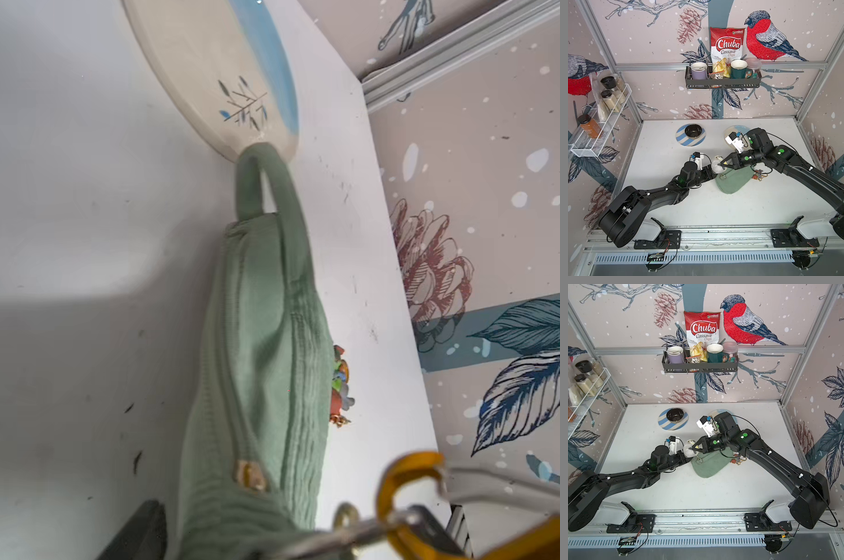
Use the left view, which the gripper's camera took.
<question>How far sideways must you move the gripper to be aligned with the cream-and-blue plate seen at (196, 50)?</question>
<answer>left by 0.067 m</answer>
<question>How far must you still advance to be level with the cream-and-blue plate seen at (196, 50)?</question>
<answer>~0.271 m</answer>
